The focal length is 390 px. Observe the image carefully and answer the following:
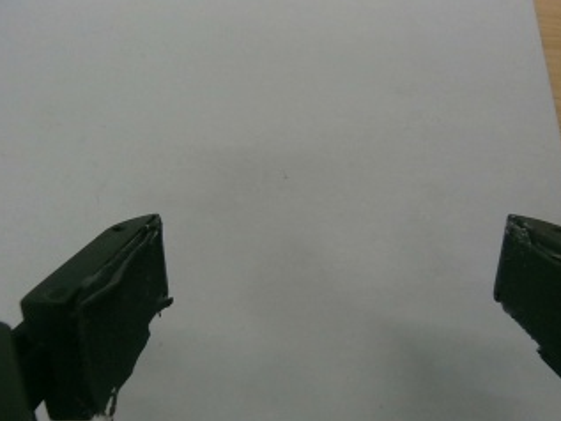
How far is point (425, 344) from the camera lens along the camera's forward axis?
127mm

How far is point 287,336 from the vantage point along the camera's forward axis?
5.08 inches

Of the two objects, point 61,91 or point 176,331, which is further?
point 61,91

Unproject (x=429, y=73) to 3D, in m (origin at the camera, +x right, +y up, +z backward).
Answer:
(0.079, 0.073, -0.199)

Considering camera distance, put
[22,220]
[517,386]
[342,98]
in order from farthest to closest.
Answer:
[342,98] → [22,220] → [517,386]

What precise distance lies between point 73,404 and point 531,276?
0.299ft

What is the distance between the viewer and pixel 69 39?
22.4 cm

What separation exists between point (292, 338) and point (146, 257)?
0.218 ft

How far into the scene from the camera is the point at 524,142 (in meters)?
0.172

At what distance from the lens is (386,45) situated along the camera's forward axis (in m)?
0.214

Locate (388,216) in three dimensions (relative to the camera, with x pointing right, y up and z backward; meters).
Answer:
(0.044, -0.002, -0.153)

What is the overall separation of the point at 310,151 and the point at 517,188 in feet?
0.296

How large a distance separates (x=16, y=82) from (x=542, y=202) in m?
0.258

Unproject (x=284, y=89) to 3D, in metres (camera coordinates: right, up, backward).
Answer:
(0.002, 0.061, -0.194)

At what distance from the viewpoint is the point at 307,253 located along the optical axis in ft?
0.477

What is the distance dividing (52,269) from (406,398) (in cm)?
13.1

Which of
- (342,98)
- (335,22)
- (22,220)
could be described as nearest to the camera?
(22,220)

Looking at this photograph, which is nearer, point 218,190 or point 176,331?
point 176,331

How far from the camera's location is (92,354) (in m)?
0.063

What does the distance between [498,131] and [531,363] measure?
0.344 ft

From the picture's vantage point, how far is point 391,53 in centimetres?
20.9

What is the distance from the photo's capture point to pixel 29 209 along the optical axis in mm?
159

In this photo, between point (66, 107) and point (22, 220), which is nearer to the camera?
point (22, 220)
